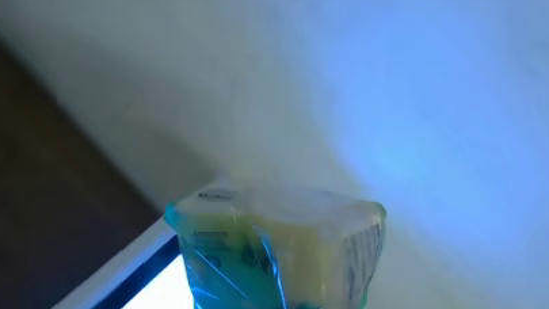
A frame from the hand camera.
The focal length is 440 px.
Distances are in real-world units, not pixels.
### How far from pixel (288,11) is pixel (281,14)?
roughly 0.003 m

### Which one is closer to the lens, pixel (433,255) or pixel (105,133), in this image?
Looks like pixel (433,255).

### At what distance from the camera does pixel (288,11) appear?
Somewhere near 0.187 m.

